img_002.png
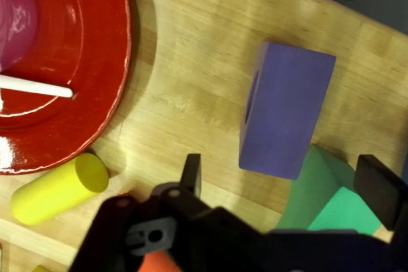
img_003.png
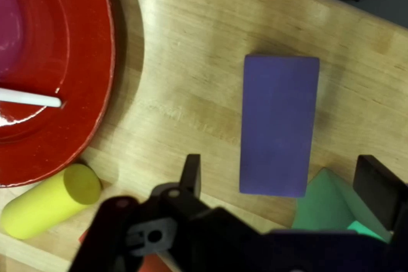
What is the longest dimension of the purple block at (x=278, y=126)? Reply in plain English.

7.4 cm or so.

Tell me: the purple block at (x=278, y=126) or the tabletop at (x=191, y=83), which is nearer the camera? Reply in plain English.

I'd say the purple block.

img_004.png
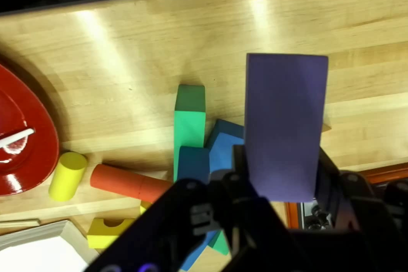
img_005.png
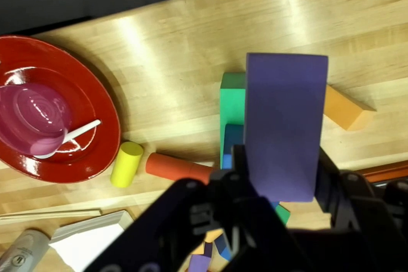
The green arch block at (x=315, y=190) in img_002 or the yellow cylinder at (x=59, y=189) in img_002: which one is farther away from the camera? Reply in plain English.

It would be the yellow cylinder.

